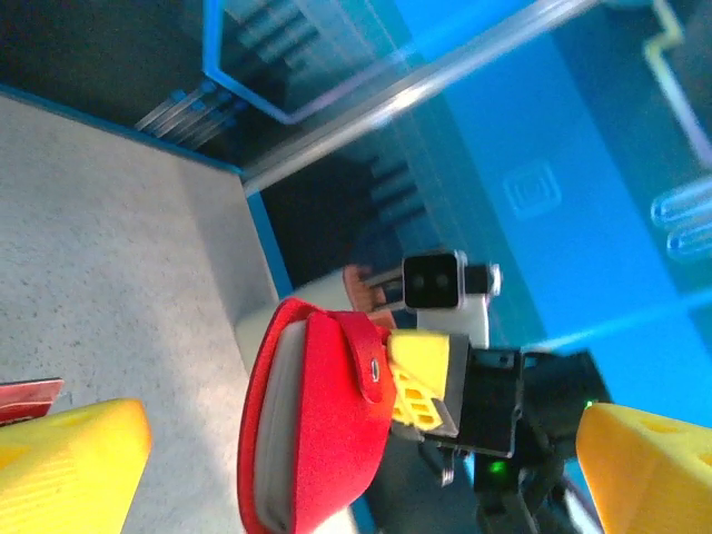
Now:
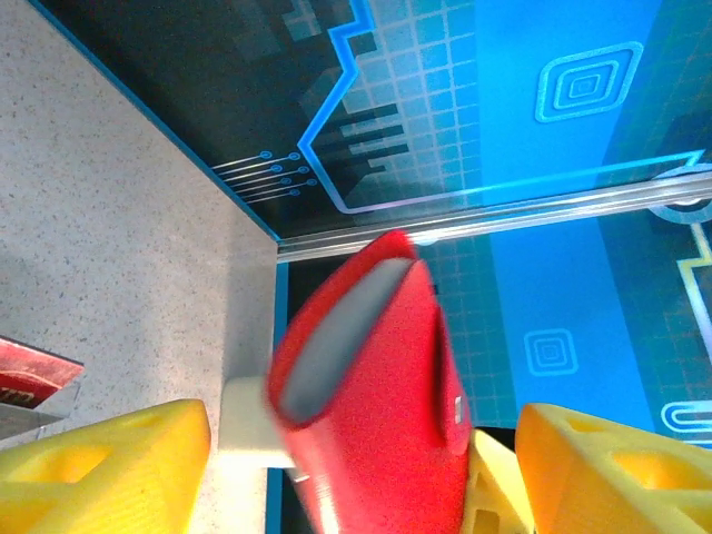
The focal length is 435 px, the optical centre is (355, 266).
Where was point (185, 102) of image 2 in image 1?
[67, 76]
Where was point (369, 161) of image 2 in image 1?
[287, 62]
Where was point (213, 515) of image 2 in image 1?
hidden
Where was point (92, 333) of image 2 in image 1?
[82, 334]
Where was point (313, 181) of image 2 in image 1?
[242, 105]
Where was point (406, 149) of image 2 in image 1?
[318, 35]
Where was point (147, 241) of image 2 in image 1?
[98, 232]
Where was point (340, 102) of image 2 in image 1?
[223, 11]
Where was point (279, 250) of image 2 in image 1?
[244, 183]
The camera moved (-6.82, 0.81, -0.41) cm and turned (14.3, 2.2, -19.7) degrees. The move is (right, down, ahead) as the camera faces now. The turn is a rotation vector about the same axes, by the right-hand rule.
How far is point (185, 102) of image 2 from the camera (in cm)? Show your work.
Match in image 1: (67, 76)
Lens distortion: small
With the camera's turn undone = (67, 76) rotated by (-14.3, -2.2, 19.7) degrees = (130, 110)
Disparity in x = 130 - 185 = -55 px
Pixels from centre = 130 - 355 = -225 px
Depth = (focal length × move right - pixels from centre × move ahead) / disparity = (435 × (-6.82) - (-225) × (-0.41)) / (-55) = (-2966.7 - 92.25) / (-55) = -3058.95 / (-55) = 55.6 cm
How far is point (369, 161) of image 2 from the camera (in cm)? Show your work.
Match in image 1: (287, 62)
Lens distortion: small
With the camera's turn undone = (287, 62) rotated by (-14.3, -2.2, 19.7) degrees = (326, 168)
Disparity in x = 326 - 369 = -43 px
Pixels from centre = 326 - 355 = -29 px
Depth = (focal length × move right - pixels from centre × move ahead) / disparity = (435 × (-6.82) - (-29) × (-0.41)) / (-43) = (-2966.7 - 11.89) / (-43) = -2978.59 / (-43) = 69.3 cm
